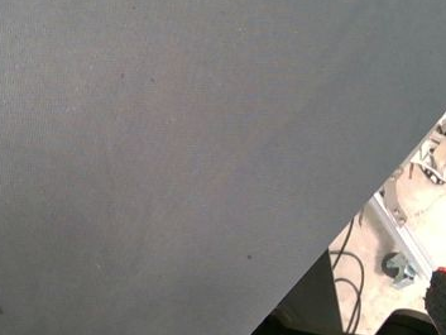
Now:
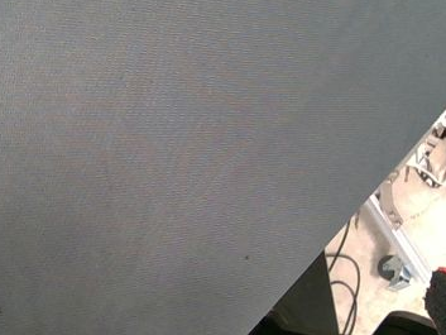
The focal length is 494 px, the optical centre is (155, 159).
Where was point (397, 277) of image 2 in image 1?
[401, 274]
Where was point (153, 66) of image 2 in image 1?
[154, 65]
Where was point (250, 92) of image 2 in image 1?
[252, 91]
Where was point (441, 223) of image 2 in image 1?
[445, 220]
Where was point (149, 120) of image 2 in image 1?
[151, 120]
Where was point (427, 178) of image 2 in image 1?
[432, 175]
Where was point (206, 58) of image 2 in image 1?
[208, 57]
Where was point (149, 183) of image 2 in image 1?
[151, 183]
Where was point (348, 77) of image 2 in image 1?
[351, 75]
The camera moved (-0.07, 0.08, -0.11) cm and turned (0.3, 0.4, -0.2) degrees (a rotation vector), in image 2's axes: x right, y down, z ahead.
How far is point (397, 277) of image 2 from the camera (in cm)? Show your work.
In image 1: (401, 274)
Lens distortion: small
Corrected for the turn = (401, 274) rotated by (-0.3, -0.4, 0.2) degrees = (397, 277)
Shift in x = 397 - 397 = 0 px, too small to triangulate
Depth ~ 138.5 cm
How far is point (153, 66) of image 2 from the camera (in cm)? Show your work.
In image 1: (154, 65)
Lens distortion: small
Corrected for the turn = (154, 65) rotated by (-0.3, -0.4, 0.2) degrees = (151, 68)
Shift in x = 151 - 153 = -2 px, too small to triangulate
Depth ~ 20.2 cm
